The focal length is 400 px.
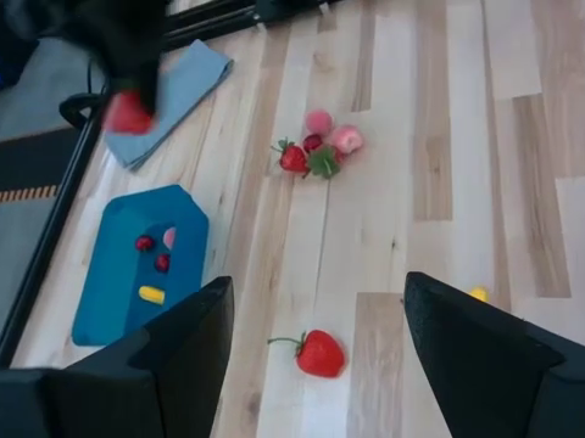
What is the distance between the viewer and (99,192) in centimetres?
62.9

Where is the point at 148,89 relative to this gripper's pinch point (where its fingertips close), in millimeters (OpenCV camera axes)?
(-107, -110, 160)

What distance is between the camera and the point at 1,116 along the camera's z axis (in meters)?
2.897

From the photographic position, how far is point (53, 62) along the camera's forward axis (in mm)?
2922

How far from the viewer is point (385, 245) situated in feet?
1.325

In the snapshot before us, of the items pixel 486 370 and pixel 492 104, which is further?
pixel 492 104

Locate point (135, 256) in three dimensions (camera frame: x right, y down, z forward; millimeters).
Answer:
(-211, 50, 523)

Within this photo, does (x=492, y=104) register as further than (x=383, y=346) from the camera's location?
Yes

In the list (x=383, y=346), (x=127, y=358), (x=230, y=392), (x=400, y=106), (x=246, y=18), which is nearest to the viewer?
(x=127, y=358)

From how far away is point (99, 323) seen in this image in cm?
45.9

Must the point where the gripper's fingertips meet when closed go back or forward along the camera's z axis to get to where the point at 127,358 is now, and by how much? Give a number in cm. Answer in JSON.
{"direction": "back", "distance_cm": 4.9}

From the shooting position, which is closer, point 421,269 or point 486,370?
point 486,370

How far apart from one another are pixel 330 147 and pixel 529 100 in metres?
0.207

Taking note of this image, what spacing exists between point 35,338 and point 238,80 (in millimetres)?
482

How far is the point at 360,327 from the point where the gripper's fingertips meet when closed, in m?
0.287

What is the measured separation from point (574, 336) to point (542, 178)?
14.4cm

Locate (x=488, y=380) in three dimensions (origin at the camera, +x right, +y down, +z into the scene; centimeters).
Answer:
(3.5, 2.9, 7.0)

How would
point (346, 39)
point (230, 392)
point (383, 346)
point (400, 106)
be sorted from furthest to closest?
point (346, 39)
point (400, 106)
point (230, 392)
point (383, 346)

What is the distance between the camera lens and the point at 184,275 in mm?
442

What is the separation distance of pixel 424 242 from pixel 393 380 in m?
0.132

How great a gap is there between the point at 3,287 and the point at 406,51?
2.322 m

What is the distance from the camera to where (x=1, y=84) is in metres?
3.036

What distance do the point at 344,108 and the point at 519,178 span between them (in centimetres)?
21.8

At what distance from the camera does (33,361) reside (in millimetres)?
528

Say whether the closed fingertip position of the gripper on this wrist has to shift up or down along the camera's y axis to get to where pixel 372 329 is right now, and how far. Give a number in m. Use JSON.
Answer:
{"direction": "down", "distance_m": 0.084}

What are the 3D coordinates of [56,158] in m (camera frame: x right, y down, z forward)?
(-1.420, -0.363, 2.320)

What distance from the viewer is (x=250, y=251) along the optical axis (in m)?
0.465
